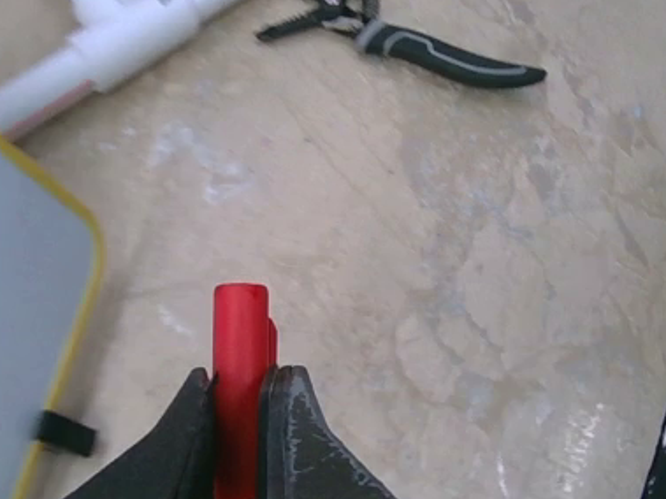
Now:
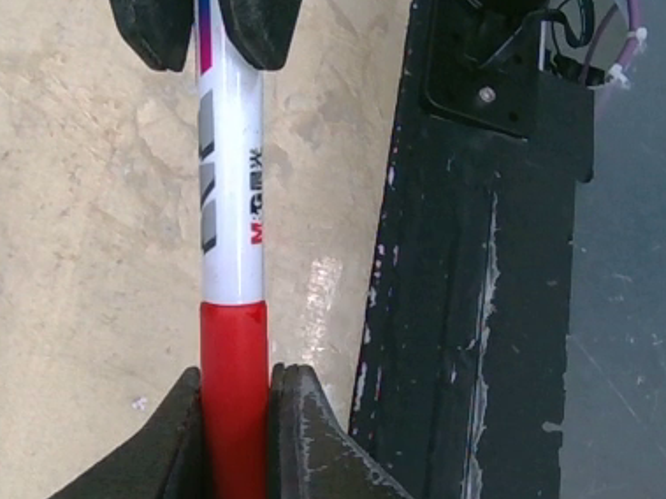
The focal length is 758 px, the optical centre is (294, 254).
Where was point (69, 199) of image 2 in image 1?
hidden
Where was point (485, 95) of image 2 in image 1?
out of view
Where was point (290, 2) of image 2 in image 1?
moved
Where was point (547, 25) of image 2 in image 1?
out of view
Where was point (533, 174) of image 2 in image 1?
out of view
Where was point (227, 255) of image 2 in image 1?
moved
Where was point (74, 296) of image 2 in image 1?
out of view
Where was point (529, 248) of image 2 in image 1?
out of view
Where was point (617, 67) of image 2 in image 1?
out of view
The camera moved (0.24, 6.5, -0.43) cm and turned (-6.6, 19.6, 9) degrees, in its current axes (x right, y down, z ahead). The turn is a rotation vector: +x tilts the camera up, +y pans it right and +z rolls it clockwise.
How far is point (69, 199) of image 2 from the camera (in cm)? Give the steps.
Match in image 1: hidden, so can't triangulate
Depth ≈ 34.9 cm
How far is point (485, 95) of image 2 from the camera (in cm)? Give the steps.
Match in image 1: out of view, so can't triangulate
Depth ≈ 42.6 cm
